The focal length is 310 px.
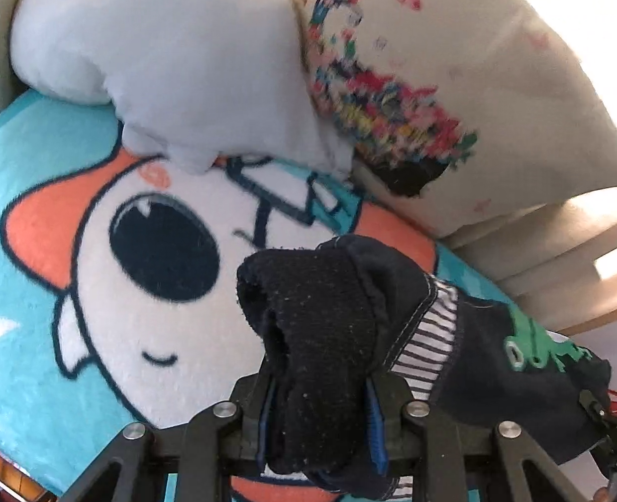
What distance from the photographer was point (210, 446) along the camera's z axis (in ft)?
0.186

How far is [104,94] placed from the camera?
0.725 feet

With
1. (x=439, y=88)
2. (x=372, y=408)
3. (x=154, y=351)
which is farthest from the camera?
(x=154, y=351)

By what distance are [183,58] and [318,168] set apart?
0.674ft

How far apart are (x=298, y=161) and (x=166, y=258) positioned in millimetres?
180

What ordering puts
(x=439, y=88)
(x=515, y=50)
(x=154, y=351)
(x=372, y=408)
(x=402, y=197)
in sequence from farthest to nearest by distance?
(x=402, y=197) > (x=154, y=351) > (x=439, y=88) > (x=515, y=50) > (x=372, y=408)

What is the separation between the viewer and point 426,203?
331mm

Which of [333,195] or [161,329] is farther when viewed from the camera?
[333,195]

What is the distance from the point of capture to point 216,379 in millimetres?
233

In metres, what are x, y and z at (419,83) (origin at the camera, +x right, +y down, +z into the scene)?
(0.082, -0.129, 0.197)

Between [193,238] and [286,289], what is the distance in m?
0.201

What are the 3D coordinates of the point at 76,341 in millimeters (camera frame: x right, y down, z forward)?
(-189, 69, 186)

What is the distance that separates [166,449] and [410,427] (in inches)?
2.50

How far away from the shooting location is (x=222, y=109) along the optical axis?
9.52 inches

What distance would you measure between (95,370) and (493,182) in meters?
0.386

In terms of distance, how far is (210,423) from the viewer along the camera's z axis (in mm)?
65

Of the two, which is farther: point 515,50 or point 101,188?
point 101,188

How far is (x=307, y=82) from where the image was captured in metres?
0.265

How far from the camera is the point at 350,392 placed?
82 mm

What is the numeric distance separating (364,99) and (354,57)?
0.041 m

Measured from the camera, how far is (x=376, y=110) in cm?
24.2

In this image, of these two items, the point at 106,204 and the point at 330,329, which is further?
the point at 106,204

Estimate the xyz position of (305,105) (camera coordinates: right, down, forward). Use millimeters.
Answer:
(-4, -141, 272)
